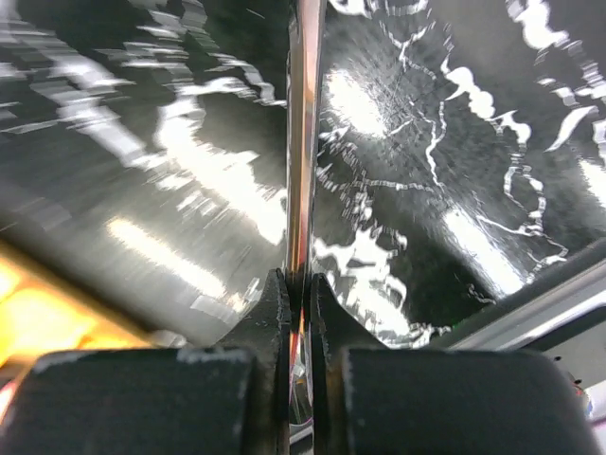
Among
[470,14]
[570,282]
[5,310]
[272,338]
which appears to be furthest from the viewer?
[570,282]

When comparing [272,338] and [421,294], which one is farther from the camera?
[421,294]

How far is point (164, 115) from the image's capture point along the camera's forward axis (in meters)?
0.16

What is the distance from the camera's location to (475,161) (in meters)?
0.18

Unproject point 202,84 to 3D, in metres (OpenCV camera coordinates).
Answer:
(-0.044, -0.061, 0.155)

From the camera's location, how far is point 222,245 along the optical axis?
0.20 meters

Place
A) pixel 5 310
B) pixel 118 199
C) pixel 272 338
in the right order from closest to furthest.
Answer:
pixel 272 338 < pixel 118 199 < pixel 5 310

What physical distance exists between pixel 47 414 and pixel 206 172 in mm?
154

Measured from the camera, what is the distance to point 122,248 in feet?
0.65

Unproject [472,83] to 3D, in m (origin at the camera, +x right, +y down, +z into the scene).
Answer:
(0.072, -0.064, 0.160)

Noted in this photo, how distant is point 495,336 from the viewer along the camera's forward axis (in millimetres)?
267

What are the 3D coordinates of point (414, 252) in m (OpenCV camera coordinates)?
(0.061, 0.012, 0.210)

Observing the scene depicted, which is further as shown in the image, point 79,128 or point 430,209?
point 430,209

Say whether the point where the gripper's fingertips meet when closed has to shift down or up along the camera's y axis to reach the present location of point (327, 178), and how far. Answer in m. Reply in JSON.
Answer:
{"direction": "up", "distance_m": 0.045}

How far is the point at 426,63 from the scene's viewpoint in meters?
0.15

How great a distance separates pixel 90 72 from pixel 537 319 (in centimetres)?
29.6

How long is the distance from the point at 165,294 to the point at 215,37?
0.14 metres

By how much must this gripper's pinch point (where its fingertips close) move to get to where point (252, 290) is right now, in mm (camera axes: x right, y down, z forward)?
(-30, 15, 70)

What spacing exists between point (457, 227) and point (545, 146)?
57 mm

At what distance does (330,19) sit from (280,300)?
11.0 centimetres

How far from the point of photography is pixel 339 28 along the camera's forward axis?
14.6 centimetres

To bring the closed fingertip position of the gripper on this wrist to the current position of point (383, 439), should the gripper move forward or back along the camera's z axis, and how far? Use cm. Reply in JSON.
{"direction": "back", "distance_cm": 11.2}

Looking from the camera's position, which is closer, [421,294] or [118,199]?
[118,199]

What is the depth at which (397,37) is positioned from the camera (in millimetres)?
149

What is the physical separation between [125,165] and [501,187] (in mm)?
186

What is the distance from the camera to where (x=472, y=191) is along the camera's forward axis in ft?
0.62

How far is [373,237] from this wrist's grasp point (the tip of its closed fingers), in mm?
68
